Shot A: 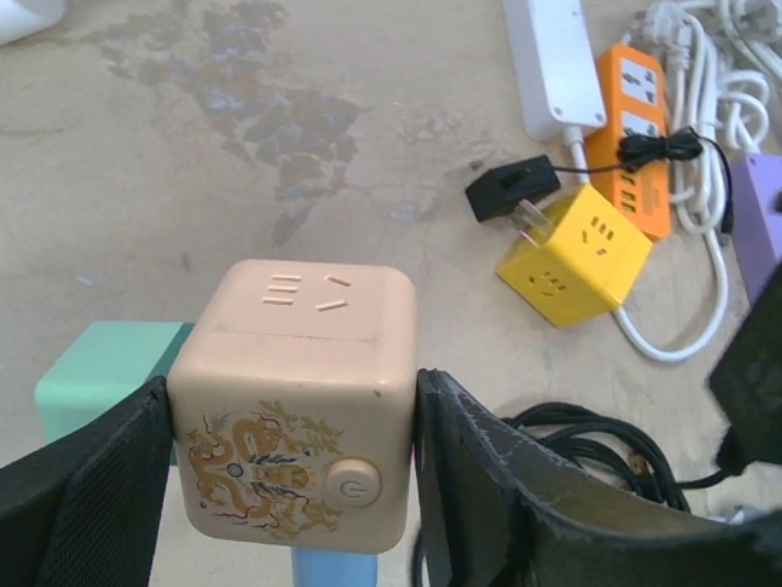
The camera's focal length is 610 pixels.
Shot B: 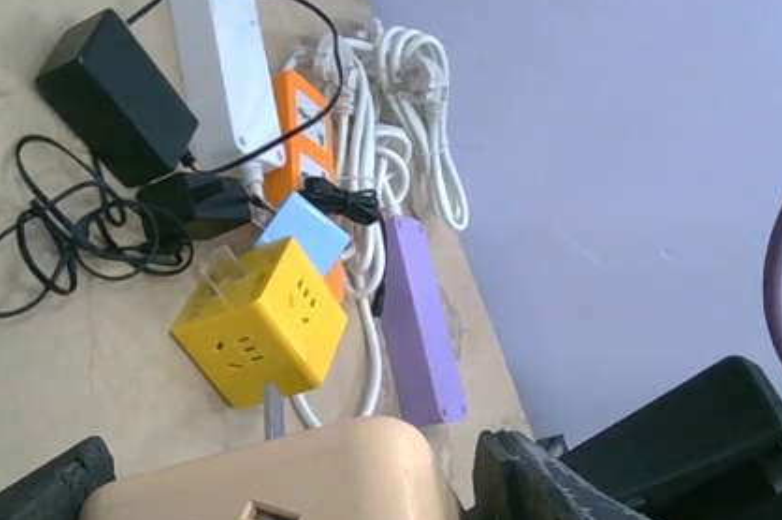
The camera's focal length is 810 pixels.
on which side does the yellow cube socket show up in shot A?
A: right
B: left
A
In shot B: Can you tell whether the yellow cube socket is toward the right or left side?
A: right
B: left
B
